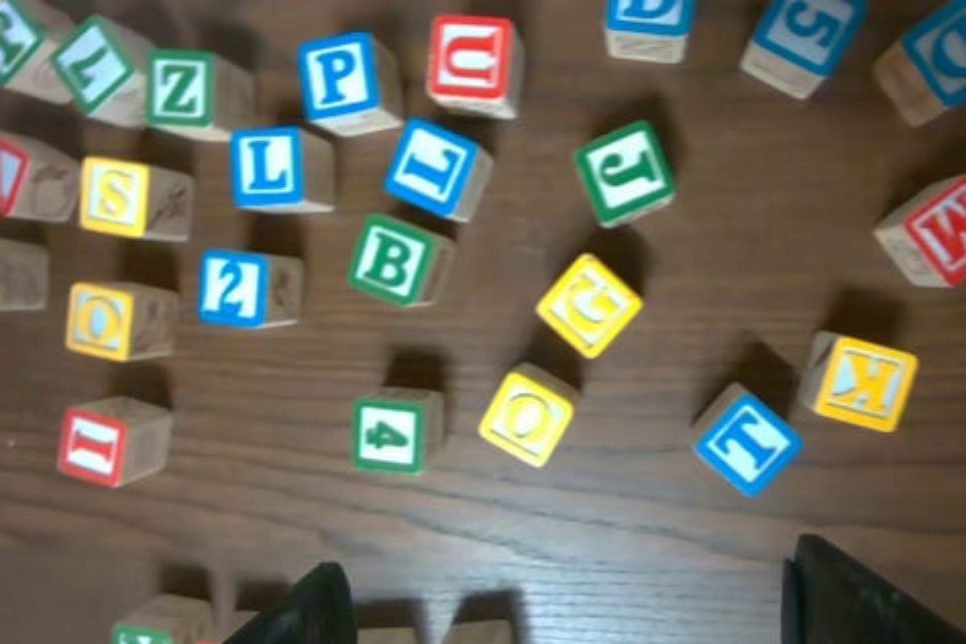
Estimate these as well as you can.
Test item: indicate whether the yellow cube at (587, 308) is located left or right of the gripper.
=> right
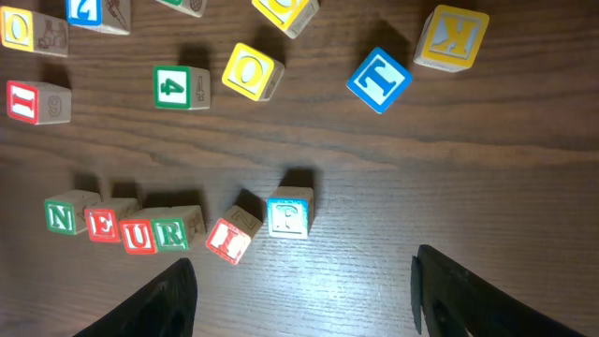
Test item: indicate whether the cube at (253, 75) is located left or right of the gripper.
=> left
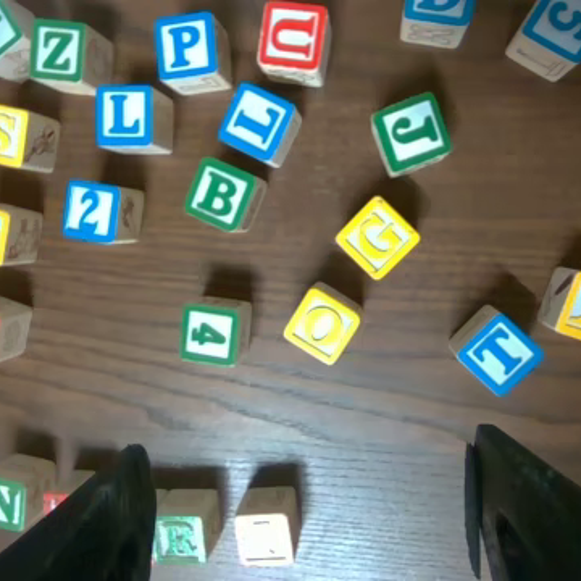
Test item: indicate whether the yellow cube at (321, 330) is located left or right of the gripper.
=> right
